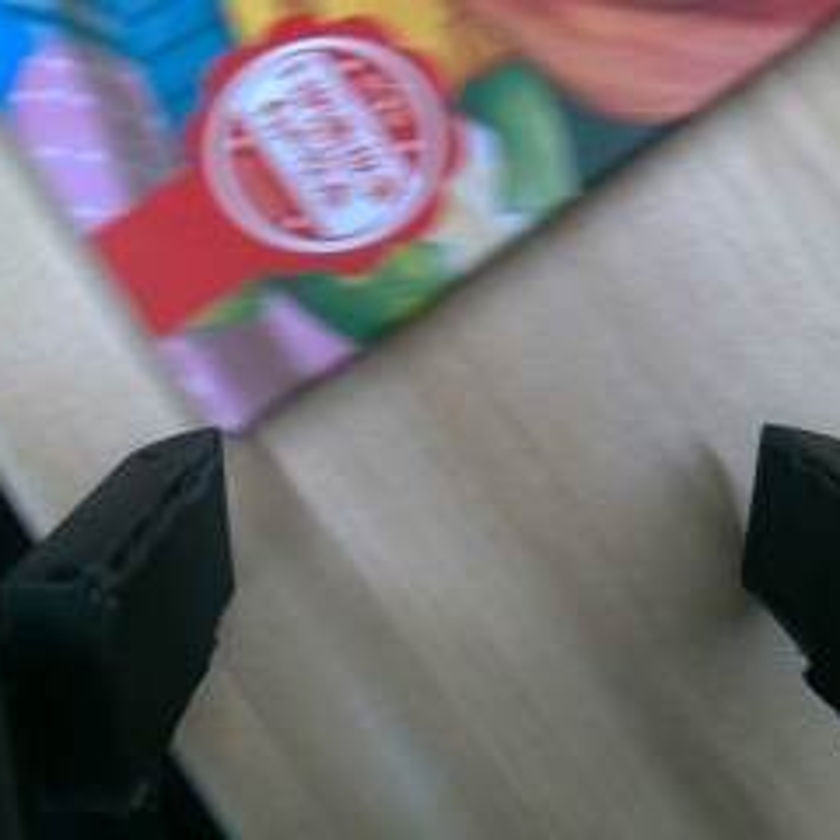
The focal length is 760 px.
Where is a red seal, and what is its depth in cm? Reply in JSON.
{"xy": [323, 131], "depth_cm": 11.0}
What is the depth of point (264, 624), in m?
0.104
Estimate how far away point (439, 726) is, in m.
0.102
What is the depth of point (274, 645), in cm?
10.4
